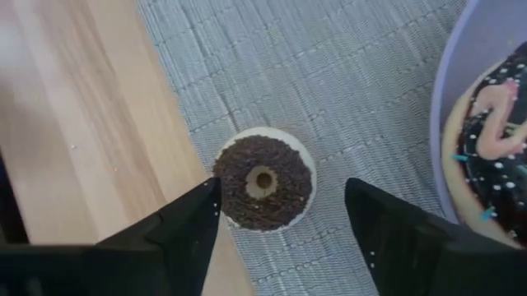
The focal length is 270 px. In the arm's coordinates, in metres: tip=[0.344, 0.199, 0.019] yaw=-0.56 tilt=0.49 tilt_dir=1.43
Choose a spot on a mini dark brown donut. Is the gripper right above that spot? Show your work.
Mini dark brown donut: at (262, 213)
Spot straight below the gripper: (291, 193)
Gap right in the image ≈ -0.014 m
Gap up in the image ≈ -0.010 m
Image right, in the arm's axes = (cos(yaw), sin(yaw)) = (cos(-0.56), sin(-0.56)) = (0.847, -0.531)
Image up, in the arm's axes = (-sin(yaw), cos(yaw)) = (0.531, 0.847)
Move = gap right × image right + gap up × image up = -0.014 × (0.847, -0.531) + (-0.010) × (0.531, 0.847) = (-0.017, -0.001) m
Goal = tip + move = (0.344, 0.199) + (-0.017, -0.001) = (0.327, 0.198) m
Length of the move = √((-0.017)² + (-0.001)²) = 0.017 m
Lined up (within 0.02 m)? 0.017 < 0.02, so yes
